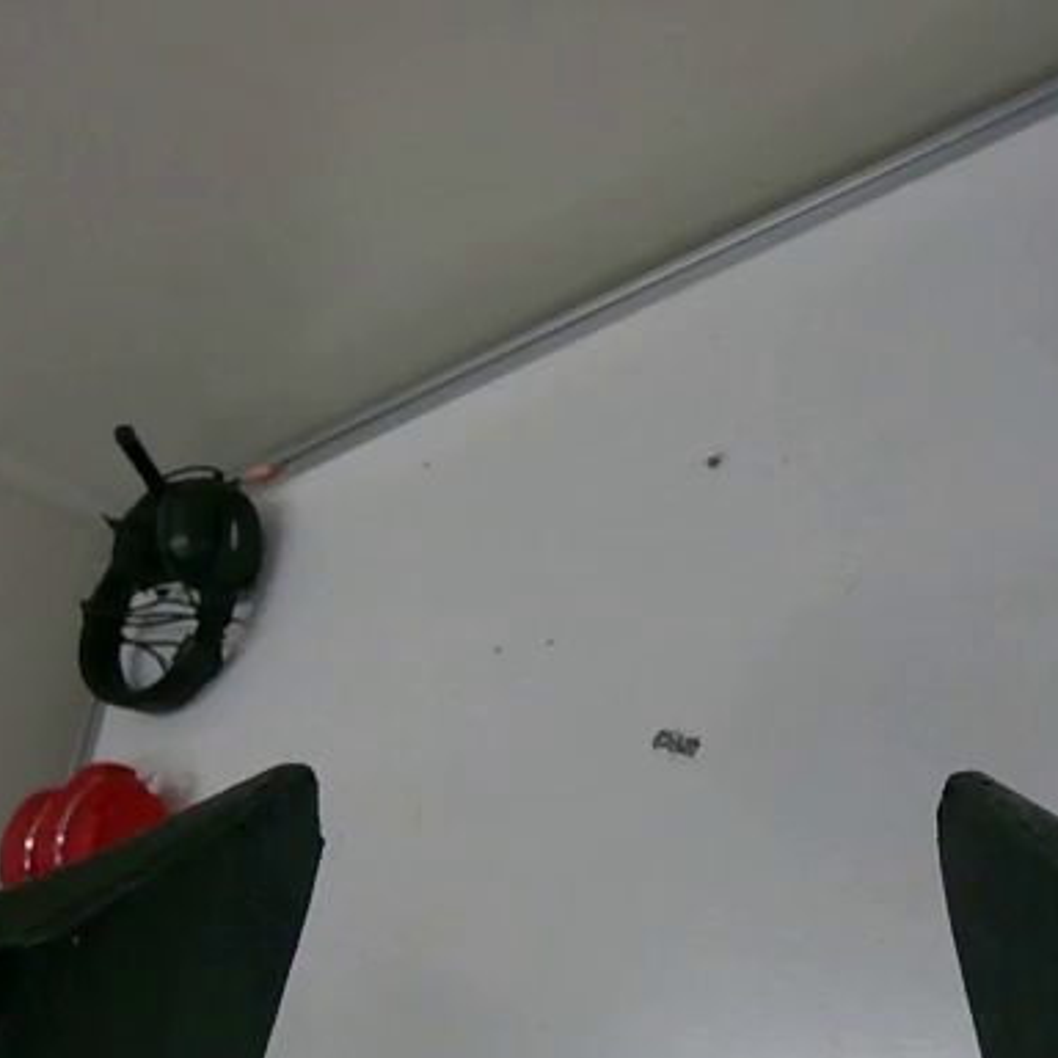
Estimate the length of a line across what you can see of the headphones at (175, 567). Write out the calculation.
Physical size ≈ 18.4 cm
Endpoints: (149, 710), (194, 469)
Apparent size = √((194 − 149)² + (710 − 469)²) = 245 px
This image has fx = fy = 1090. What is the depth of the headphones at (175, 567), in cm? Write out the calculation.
Depth = focal length × physical size ÷ apparent size = 1090 × 18.4 ÷ 245 = 81.9 cm
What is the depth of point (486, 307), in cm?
77.7
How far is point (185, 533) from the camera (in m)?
0.79
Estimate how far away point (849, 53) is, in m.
0.60
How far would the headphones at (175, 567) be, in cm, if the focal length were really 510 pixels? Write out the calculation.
Depth = focal length × physical size ÷ apparent size = 510 × 18.4 ÷ 245 = 38.3 cm
